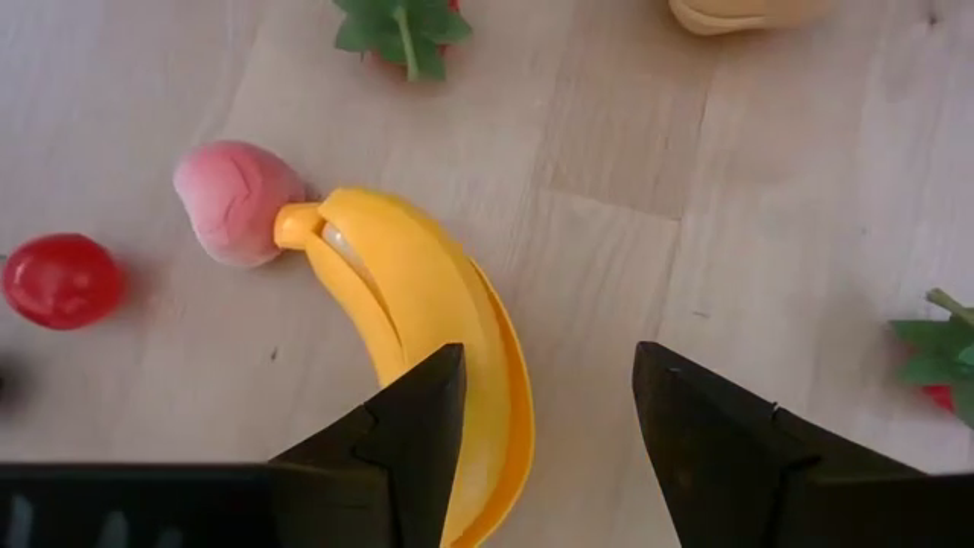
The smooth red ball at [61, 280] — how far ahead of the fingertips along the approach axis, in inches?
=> ~0.6 inches
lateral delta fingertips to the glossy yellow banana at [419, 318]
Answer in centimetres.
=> 2.6 centimetres to the left
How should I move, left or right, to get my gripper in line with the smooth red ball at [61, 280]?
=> Left
